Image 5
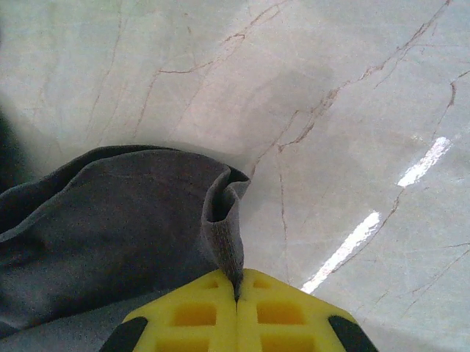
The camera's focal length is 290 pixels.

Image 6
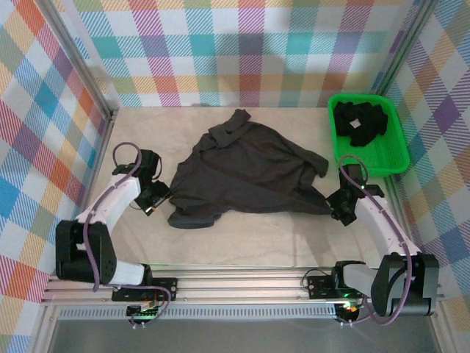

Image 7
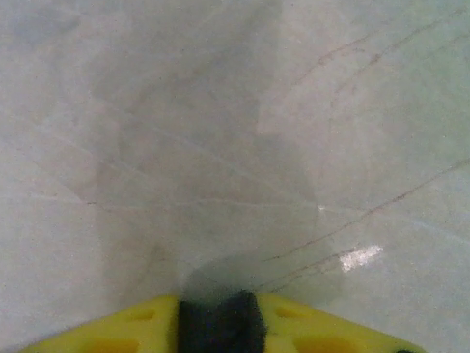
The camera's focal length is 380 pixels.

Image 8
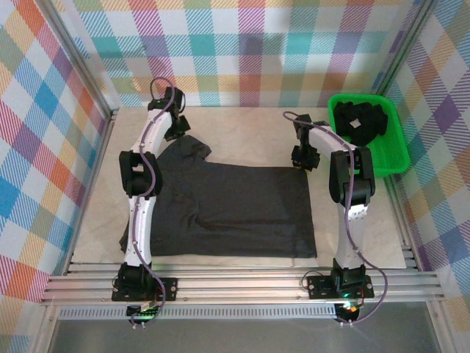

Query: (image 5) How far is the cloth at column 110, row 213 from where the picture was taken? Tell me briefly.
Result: Looks like 158 millimetres.
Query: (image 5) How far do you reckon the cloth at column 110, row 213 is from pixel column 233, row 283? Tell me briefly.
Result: Around 104 millimetres, point to point.
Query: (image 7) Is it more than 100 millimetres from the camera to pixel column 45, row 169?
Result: No.
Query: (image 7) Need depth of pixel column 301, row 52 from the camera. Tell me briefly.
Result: 77 millimetres from the camera.
